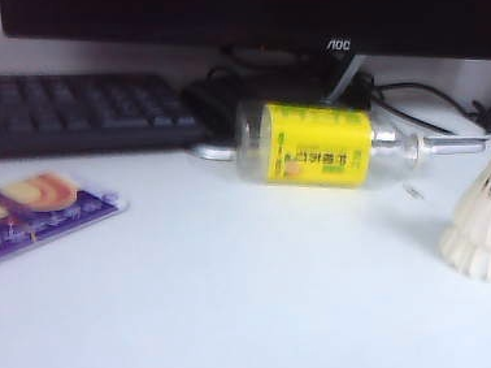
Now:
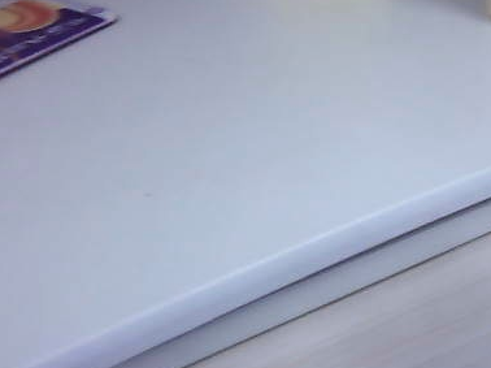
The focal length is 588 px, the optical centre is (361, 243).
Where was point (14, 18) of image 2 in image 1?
[37, 194]
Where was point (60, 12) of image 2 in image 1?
[79, 194]
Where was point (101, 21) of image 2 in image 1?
[115, 209]
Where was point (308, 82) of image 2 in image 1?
[283, 298]
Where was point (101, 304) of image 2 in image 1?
out of view
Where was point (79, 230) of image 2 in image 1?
out of view
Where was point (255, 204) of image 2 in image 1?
out of view
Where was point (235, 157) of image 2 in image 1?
out of view
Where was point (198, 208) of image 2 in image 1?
out of view
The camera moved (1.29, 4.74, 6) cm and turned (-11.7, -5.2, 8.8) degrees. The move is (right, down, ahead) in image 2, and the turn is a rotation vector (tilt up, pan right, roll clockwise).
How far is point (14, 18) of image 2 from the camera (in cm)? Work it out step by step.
Same point in image 1: (37, 194)
Lens distortion: small
With the camera's turn undone = (37, 194) rotated by (11.7, 5.2, -8.8) degrees = (83, 121)
Disparity in y = 121 - 18 = 103 px
Pixels from centre = 121 - 243 = -122 px
Depth = (focal length * move down - pixels from centre * move ahead) / disparity = (588 * 4.74 - (-122) * 6) / 103 = (2787.12 - (-732)) / 103 = 3519.12 / 103 = 34.2 cm
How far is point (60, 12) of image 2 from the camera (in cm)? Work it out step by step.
Same point in image 1: (79, 194)
Lens distortion: small
With the camera's turn undone = (79, 194) rotated by (11.7, 5.2, -8.8) degrees = (121, 114)
Disparity in y = 114 - 12 = 102 px
Pixels from centre = 114 - 243 = -129 px
Depth = (focal length * move down - pixels from centre * move ahead) / disparity = (588 * 4.74 - (-129) * 6) / 102 = (2787.12 - (-774)) / 102 = 3561.12 / 102 = 34.9 cm
